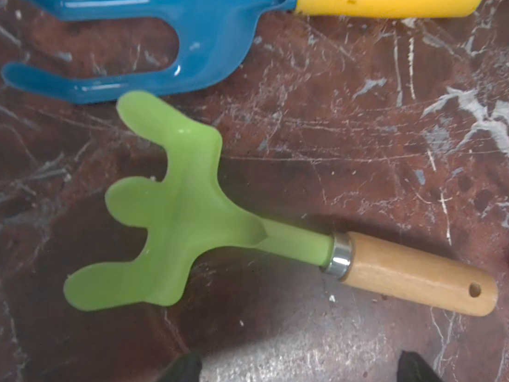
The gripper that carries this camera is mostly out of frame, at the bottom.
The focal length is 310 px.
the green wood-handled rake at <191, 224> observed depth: 12.7 cm
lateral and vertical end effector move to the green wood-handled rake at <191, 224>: 4.3 cm left, 2.0 cm up
